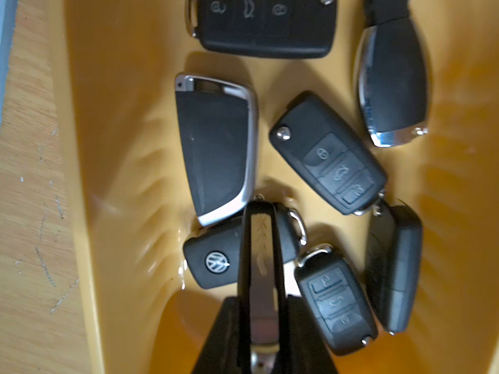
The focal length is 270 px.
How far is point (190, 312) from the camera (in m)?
0.177
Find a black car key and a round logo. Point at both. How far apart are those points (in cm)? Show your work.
Black car key: pixel (266, 13), depth ≈ 12.4 cm
Round logo: pixel (217, 262), depth ≈ 15.3 cm
Difference across the image ≈ 12.0 cm
Depth difference = 15.3 - 12.4 = 2.9 cm
Straight-line distance = √(difference across the image² + depth difference²) = √(12.0² + 2.9²) = 12.3 cm
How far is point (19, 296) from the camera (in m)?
0.182
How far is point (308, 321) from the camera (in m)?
0.069
